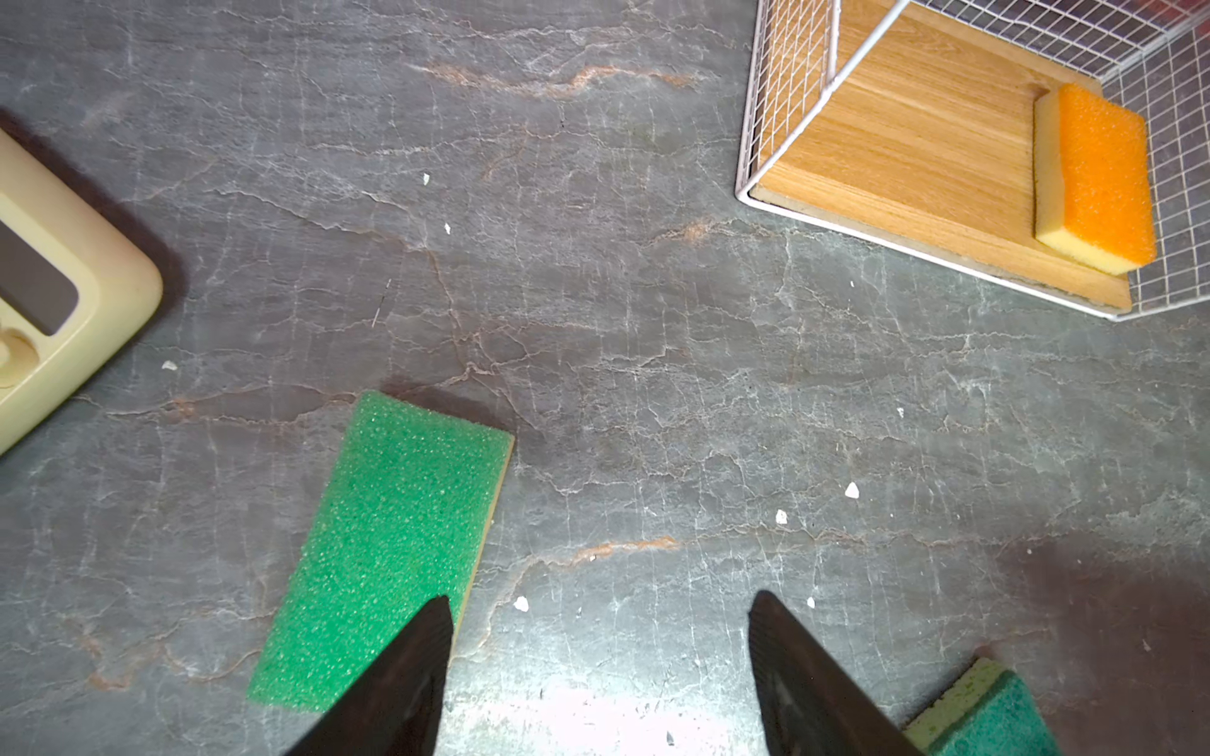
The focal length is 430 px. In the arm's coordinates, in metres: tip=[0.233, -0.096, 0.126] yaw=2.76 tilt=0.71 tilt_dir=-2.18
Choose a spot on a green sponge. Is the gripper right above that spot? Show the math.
Green sponge: at (392, 549)
Spot straight below the gripper: (549, 543)
Error right in the picture ≈ -0.067 m
Error up in the picture ≈ 0.002 m
Picture right, in the arm's axes = (cos(yaw), sin(yaw)) = (cos(2.76), sin(2.76)) = (-0.928, 0.372)
Picture up, in the arm's axes = (-sin(yaw), cos(yaw)) = (-0.372, -0.928)
Move = error right · picture right + error up · picture up = -0.067 · (-0.928, 0.372) + 0.002 · (-0.372, -0.928) = (0.061, -0.027) m
Target = tip + move = (0.233, -0.096) + (0.061, -0.027) = (0.294, -0.123) m
Length of the move = √(0.061² + (-0.027)²) = 0.067 m
Lined up (within 0.02 m)? 0.067 ≥ 0.02, so no
